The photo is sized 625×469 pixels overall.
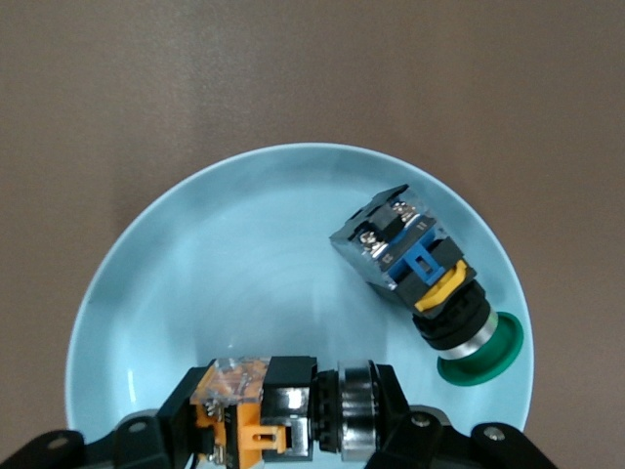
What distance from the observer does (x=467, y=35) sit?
0.169 metres

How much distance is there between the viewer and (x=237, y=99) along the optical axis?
0.159m

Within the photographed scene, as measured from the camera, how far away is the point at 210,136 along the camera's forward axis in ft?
0.519

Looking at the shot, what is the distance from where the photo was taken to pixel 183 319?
0.158 meters

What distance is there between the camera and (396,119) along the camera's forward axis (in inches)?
6.58

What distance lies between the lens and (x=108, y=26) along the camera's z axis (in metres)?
0.151

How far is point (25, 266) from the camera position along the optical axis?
0.152 m

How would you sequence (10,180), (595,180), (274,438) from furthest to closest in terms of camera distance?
(595,180), (10,180), (274,438)

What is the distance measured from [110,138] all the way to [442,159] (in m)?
0.142

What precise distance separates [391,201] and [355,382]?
6.3cm

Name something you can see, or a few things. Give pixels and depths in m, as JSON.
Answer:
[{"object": "green-capped switch", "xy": [425, 282], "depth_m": 0.132}, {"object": "orange switch", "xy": [265, 410], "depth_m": 0.115}, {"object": "blue plate", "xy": [225, 255], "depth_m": 0.158}]

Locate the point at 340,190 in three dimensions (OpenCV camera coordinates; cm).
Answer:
(1.0, -2.0, 15.9)

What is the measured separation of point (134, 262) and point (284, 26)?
4.53 inches

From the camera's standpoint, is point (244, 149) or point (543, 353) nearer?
point (244, 149)

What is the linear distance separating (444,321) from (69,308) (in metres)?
0.150

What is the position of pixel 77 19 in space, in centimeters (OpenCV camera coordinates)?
(-9.5, -8.8, 15.0)

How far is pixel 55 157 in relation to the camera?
15.1 centimetres

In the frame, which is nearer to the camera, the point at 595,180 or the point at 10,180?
the point at 10,180
